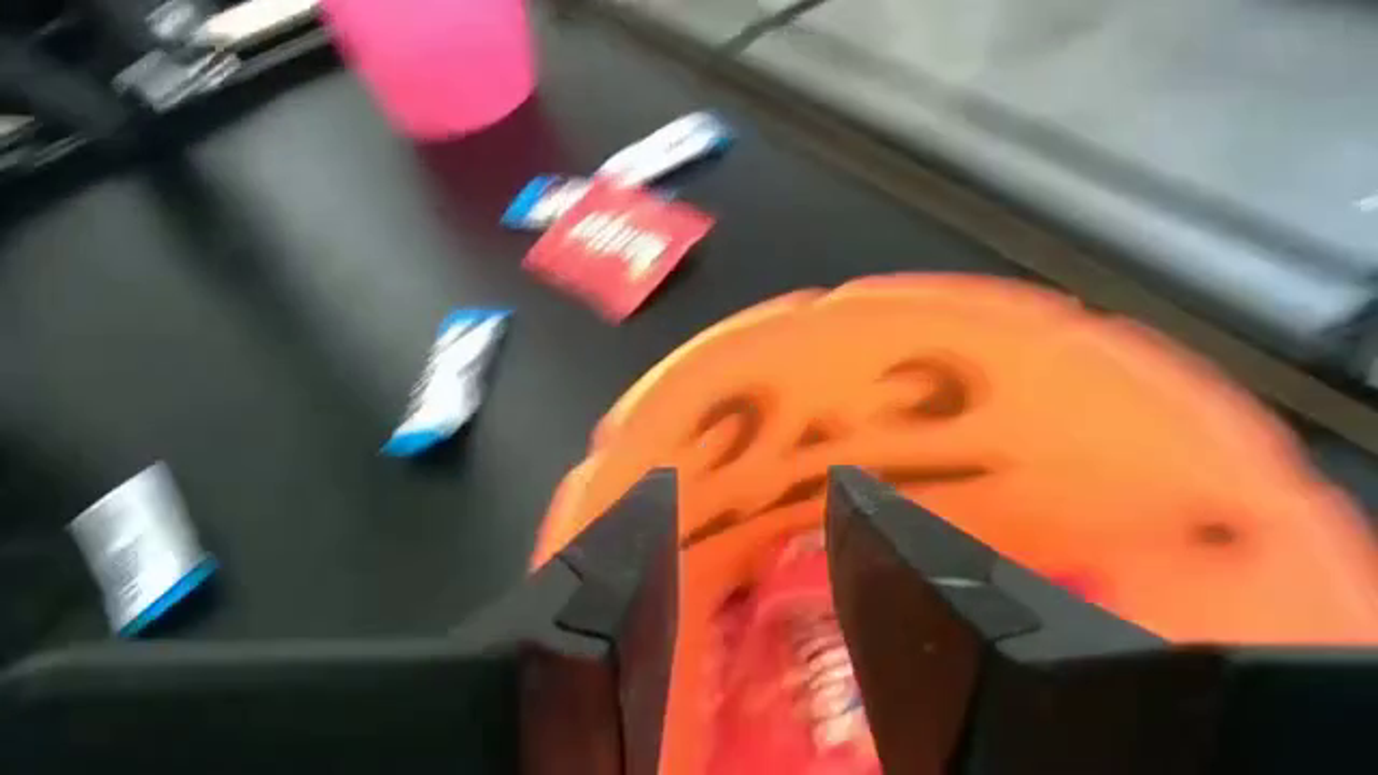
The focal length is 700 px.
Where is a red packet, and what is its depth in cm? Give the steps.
Pixel: (614, 246)
Endpoints: (572, 291), (658, 196)
Apparent size = √((658 − 572)² + (291 − 196)²) = 128 px
True size ≈ 8.0 cm
Depth = focal length × true size / apparent size = 700 × 8.0 / 128 = 43.8 cm
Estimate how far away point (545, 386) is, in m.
0.367
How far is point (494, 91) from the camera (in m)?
0.503
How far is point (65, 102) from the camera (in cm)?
49.5
